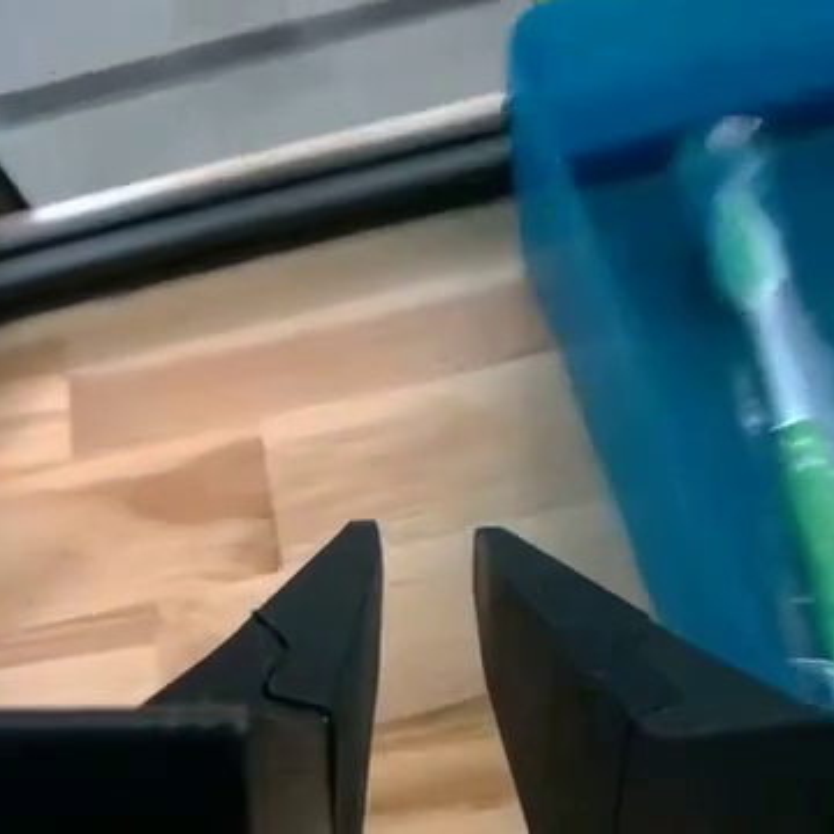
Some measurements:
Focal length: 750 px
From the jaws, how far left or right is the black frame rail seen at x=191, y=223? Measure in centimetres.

6.2 cm to the left

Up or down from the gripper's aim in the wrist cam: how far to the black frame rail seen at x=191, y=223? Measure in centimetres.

3.5 cm up

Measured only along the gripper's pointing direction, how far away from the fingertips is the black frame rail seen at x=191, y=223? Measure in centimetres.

about 14.0 cm

